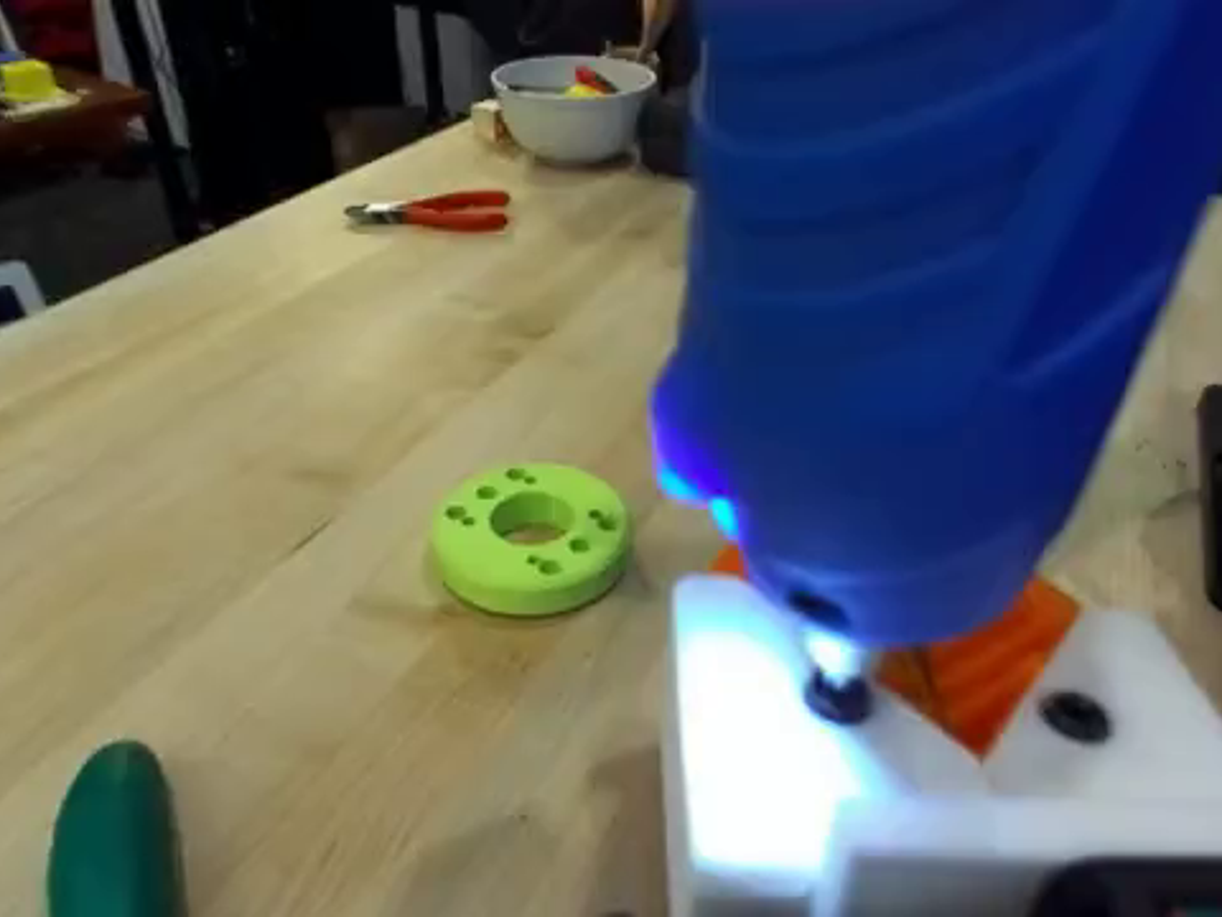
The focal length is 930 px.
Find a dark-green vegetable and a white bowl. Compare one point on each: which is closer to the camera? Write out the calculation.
Dark-green vegetable: pixel (113, 829), depth ≈ 28.1 cm
White bowl: pixel (574, 103), depth ≈ 80.0 cm
Compare the depths: 28.1 < 80.0
Answer: dark-green vegetable
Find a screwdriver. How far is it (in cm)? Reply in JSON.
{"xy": [940, 281], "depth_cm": 9.0}
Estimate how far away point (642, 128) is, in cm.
84.2
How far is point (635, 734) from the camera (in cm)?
34.9
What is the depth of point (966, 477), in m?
0.10
